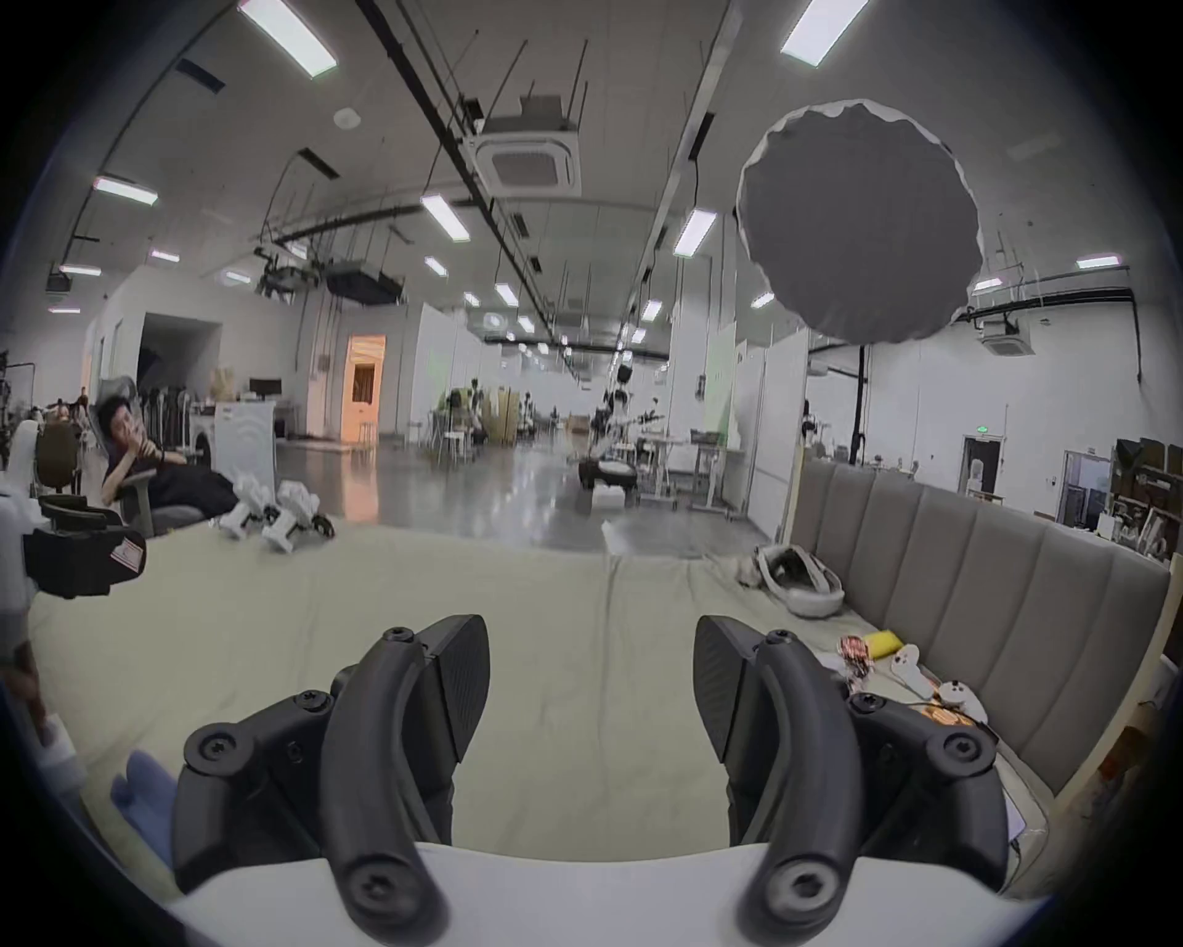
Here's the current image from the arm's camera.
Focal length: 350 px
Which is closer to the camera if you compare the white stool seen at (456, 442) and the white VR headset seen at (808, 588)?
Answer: The white VR headset.
